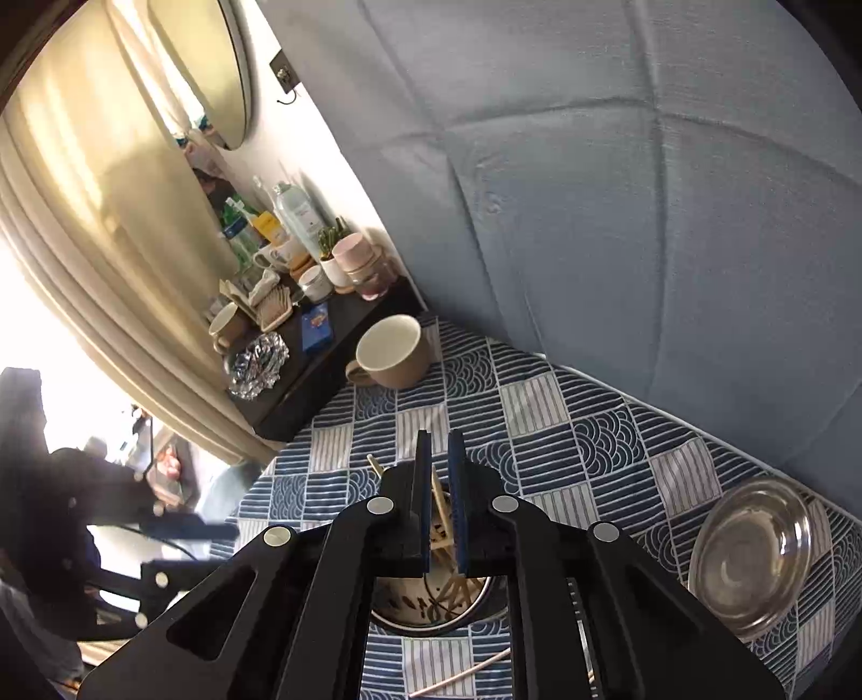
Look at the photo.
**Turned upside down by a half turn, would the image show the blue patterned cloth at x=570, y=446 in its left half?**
yes

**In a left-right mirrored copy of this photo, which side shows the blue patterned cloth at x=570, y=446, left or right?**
left

